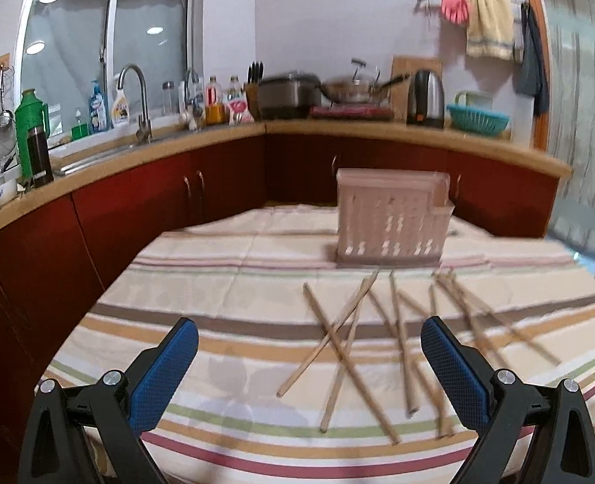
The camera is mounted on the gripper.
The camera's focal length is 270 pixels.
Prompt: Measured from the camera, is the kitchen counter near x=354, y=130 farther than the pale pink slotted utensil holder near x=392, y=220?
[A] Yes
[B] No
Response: [A]

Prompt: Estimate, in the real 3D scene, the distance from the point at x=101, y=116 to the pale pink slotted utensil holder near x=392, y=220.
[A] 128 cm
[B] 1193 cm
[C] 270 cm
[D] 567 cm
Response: [A]

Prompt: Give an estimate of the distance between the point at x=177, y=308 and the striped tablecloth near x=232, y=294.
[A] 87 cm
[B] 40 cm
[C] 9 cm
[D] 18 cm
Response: [C]

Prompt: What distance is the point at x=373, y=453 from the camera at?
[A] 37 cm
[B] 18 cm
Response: [B]

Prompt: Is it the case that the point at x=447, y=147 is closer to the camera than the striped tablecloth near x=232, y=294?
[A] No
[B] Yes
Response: [A]

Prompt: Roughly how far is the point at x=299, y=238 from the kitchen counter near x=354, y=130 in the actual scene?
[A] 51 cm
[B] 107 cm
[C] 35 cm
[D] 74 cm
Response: [A]

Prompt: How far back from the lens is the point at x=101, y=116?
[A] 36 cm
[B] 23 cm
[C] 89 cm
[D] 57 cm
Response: [C]

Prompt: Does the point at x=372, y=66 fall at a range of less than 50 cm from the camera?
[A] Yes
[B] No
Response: [B]

